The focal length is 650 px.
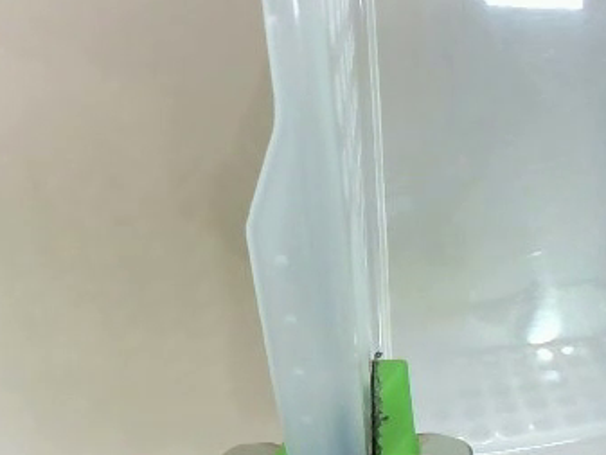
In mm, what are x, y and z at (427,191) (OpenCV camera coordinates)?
(36, -10, 187)

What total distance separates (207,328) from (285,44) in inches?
6.33

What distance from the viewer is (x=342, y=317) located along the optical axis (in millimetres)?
104

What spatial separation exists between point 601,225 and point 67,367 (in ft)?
0.680

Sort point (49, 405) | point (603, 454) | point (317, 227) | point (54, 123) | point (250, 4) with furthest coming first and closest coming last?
point (49, 405), point (603, 454), point (54, 123), point (250, 4), point (317, 227)

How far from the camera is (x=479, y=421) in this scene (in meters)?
0.230

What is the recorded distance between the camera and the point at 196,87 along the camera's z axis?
0.185 m

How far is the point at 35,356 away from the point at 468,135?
7.52 inches

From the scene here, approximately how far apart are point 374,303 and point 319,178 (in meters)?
0.118

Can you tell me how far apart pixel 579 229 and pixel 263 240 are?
13.4cm

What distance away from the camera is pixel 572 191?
183 mm

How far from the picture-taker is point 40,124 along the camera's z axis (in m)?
0.198

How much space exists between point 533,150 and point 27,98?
15.6cm

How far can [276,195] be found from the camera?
8.9cm

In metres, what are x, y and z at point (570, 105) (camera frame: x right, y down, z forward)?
(0.075, -0.034, 0.170)

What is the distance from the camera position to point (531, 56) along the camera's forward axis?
164 mm

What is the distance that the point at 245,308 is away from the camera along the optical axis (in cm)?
22.4

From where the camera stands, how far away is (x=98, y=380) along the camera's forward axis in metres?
0.252

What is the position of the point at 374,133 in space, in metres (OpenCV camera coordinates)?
(0.020, -0.026, 0.181)

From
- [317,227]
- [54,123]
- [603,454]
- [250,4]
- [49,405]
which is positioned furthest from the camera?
[49,405]

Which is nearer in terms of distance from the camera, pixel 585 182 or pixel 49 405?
pixel 585 182

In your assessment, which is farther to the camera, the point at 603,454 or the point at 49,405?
the point at 49,405

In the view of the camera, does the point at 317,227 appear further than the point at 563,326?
No
